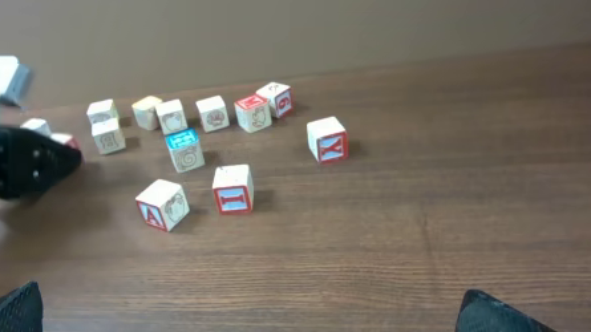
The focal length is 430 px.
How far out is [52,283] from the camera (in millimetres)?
324

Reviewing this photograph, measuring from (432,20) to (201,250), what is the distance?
410 millimetres

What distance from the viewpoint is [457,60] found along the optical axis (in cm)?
56.8

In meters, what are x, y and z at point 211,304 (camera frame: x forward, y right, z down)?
(0.295, -0.058, 0.096)

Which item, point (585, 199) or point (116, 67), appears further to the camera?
point (116, 67)

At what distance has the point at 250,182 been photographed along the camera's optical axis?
36.8cm

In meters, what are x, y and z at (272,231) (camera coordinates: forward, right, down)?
(0.347, -0.019, 0.052)

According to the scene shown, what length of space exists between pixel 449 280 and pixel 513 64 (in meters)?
0.351

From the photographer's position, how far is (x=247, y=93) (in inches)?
22.48

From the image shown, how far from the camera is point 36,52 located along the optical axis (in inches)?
22.66

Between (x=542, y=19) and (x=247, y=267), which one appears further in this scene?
(x=542, y=19)

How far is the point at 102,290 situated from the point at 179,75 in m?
0.362

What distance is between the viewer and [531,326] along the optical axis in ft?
0.261

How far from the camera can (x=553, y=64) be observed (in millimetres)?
524

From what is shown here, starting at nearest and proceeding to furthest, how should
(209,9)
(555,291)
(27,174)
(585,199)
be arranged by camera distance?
(555,291), (585,199), (27,174), (209,9)

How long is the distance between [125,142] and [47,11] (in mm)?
229

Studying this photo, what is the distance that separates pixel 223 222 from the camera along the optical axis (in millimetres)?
362

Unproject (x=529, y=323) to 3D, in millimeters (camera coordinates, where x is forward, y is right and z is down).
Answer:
(81, 41, 28)

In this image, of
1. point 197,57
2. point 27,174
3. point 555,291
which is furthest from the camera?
point 197,57

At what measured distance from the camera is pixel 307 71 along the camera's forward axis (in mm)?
594

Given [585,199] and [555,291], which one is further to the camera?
[585,199]

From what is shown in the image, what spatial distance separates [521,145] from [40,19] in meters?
0.595

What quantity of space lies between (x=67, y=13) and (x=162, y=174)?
0.974 ft
